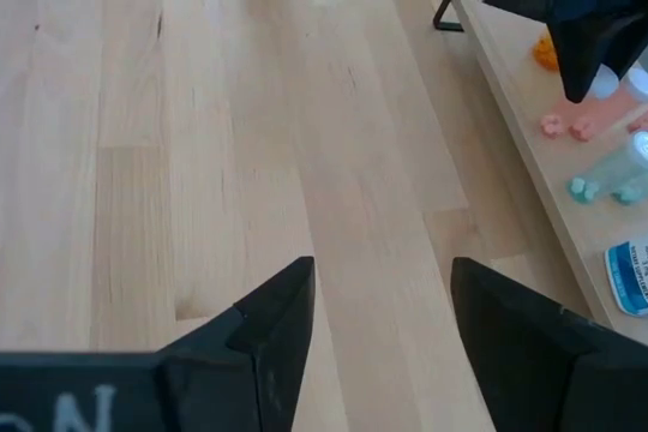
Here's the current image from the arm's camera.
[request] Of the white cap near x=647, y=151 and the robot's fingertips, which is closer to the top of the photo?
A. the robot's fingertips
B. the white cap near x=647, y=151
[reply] B.
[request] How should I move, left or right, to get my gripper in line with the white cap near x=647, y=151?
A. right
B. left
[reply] A.
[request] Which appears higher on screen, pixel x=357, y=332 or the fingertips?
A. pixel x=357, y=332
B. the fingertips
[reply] B.
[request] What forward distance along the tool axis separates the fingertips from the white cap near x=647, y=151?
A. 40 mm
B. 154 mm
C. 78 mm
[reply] B.
